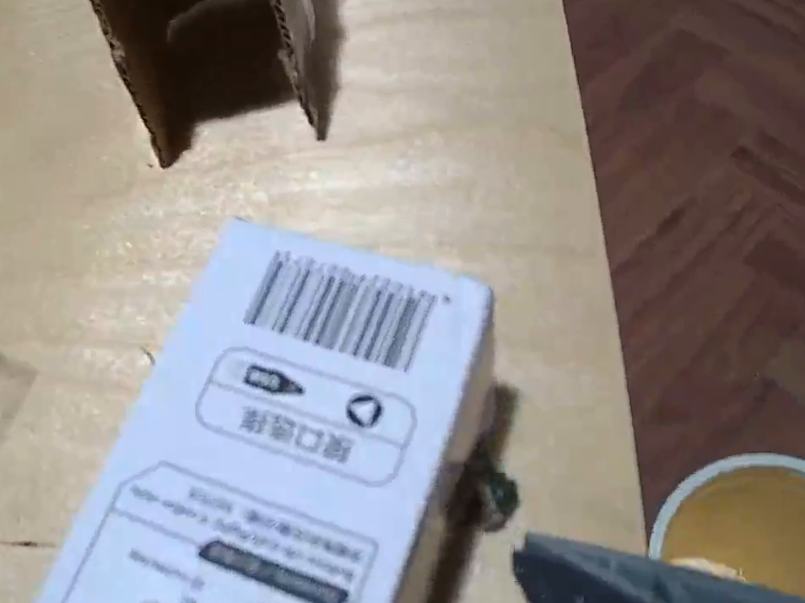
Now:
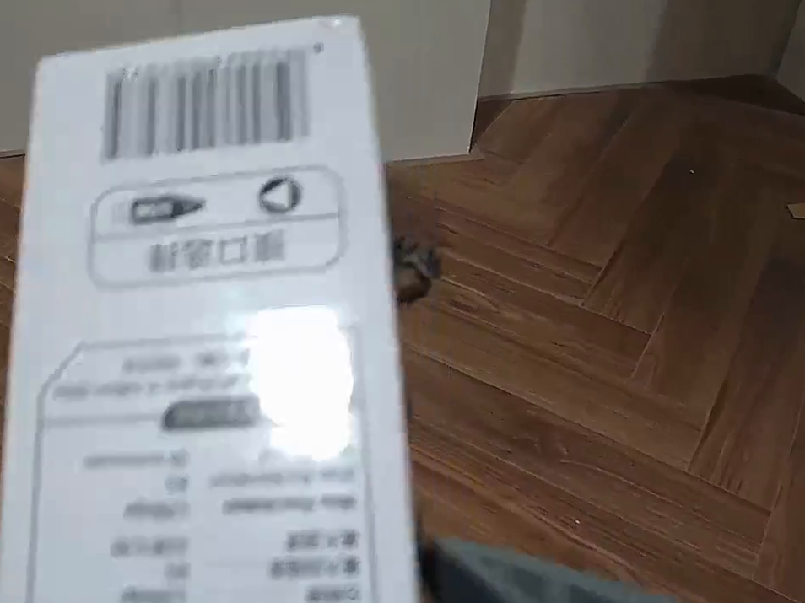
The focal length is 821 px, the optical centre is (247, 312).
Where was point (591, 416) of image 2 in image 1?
out of view
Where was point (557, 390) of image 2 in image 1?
out of view
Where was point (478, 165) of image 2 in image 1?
out of view
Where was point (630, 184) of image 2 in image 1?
out of view
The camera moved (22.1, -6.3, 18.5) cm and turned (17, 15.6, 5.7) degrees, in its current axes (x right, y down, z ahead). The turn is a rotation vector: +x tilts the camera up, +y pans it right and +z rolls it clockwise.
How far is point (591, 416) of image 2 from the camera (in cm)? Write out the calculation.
Match in image 1: out of view, so can't triangulate
Estimated depth ≈ 102.2 cm
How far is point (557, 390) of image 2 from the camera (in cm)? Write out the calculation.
Match in image 1: out of view, so can't triangulate
Estimated depth ≈ 105.8 cm
